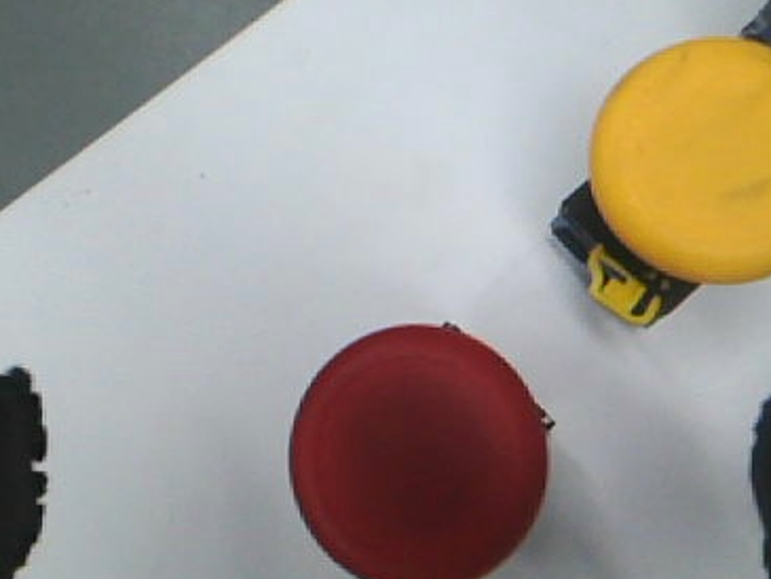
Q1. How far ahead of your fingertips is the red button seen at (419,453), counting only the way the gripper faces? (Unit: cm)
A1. about 3.2 cm

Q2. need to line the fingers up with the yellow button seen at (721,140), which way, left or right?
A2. right

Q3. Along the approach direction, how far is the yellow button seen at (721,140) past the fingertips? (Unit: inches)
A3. about 2.1 in

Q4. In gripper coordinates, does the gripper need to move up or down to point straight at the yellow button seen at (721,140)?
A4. up

